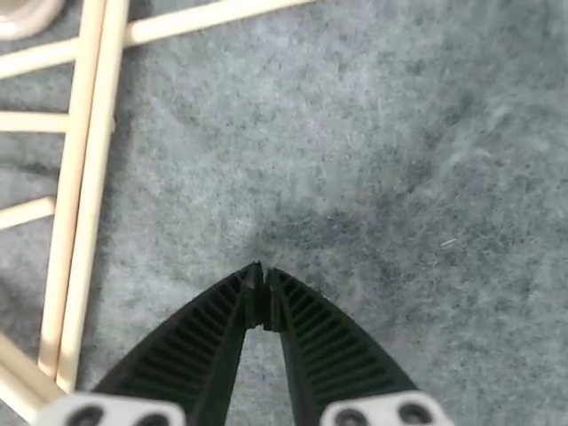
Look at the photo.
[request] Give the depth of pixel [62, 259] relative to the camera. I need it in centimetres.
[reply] 11.8
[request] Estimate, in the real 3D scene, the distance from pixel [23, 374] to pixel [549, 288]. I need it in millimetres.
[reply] 159
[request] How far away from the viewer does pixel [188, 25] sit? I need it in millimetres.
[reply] 116
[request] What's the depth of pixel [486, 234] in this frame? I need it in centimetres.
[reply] 12.7
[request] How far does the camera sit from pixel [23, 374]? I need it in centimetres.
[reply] 10.8
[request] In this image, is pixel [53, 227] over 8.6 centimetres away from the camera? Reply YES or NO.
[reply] YES
